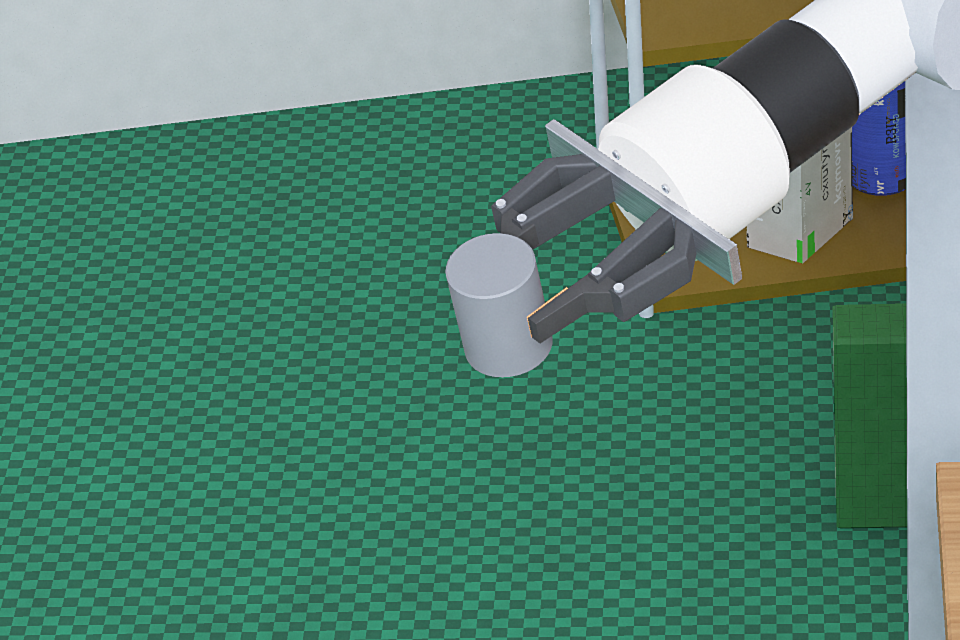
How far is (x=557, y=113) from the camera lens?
14.561ft

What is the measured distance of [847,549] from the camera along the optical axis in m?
3.732

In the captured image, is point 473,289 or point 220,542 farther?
point 220,542

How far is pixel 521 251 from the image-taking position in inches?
72.89

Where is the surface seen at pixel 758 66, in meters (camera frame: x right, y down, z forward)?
(0.128, -0.117, 1.904)

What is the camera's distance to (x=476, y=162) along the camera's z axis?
14.304 ft

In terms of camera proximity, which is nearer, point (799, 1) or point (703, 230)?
point (703, 230)

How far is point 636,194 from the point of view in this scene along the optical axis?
189.3 centimetres

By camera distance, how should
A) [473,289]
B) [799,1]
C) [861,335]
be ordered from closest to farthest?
[473,289]
[861,335]
[799,1]

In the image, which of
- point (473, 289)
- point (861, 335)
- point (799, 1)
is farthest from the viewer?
point (799, 1)

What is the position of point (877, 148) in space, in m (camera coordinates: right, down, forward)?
(0.402, -0.173, 4.186)

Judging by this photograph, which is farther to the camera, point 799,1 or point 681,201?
point 799,1

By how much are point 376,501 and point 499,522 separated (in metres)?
0.122

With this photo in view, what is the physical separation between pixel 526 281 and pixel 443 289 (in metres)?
2.311

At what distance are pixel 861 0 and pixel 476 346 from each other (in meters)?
0.249

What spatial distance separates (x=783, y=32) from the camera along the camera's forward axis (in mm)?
1918

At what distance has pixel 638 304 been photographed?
1857 mm

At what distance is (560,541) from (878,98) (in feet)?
6.092

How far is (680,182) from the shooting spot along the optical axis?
6.130ft

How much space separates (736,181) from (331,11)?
2.577 metres

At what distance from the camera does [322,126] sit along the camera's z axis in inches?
174.98

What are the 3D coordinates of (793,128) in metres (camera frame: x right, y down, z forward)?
(0.144, -0.088, 1.900)

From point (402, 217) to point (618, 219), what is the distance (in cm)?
22.9
